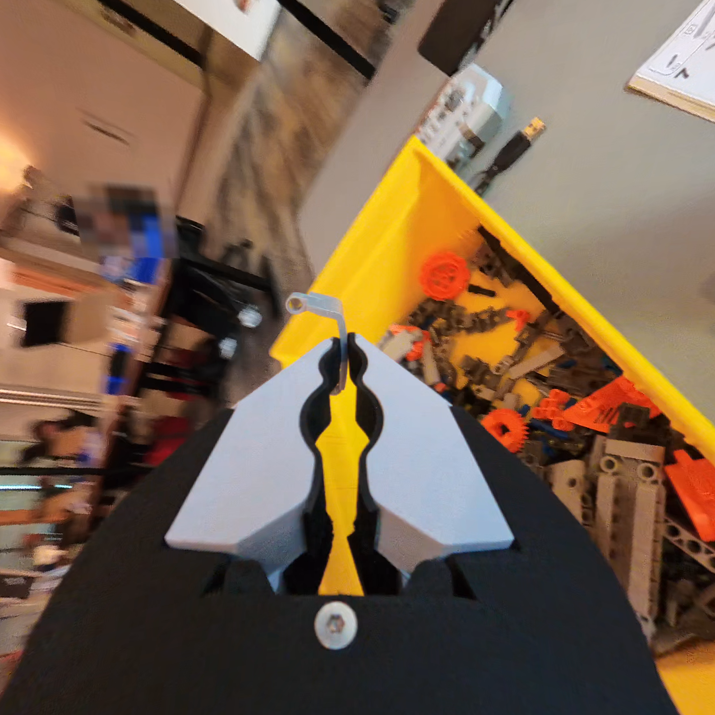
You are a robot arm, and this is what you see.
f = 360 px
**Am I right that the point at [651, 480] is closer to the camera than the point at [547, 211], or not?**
yes

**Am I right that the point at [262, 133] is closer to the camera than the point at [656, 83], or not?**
no

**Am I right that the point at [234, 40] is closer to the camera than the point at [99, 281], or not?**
no

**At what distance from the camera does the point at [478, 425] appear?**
approximately 3.5 in

